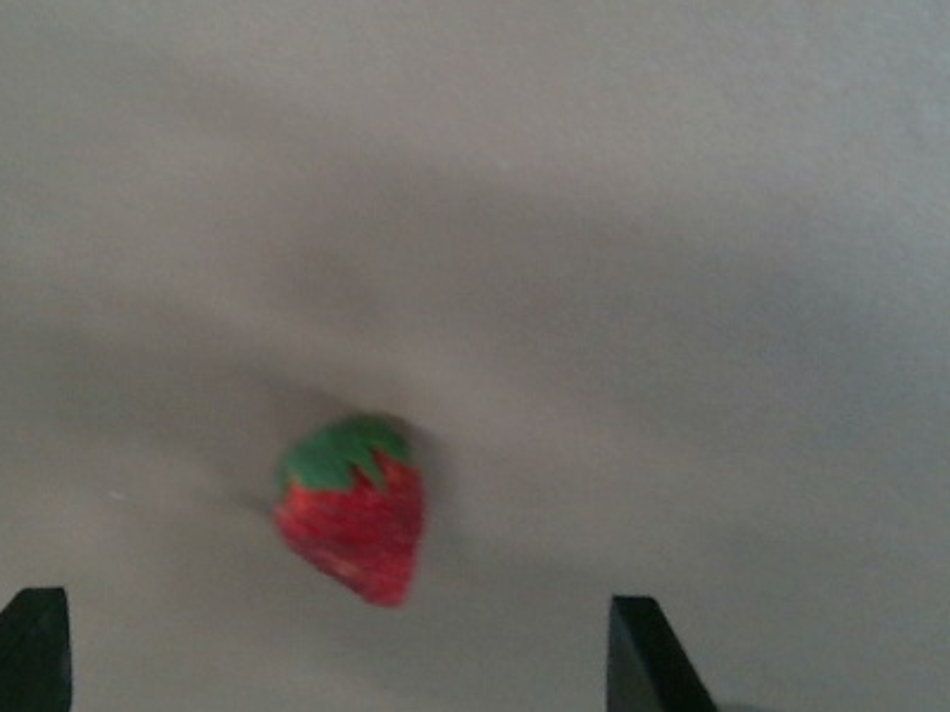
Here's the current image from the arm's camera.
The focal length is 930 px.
> How much is the width of the strawberry at (351, 489)?
30 mm wide.
> How far does the strawberry at (351, 489) lie from the point of view of this shot?
It's roughly 182 mm from the lens.
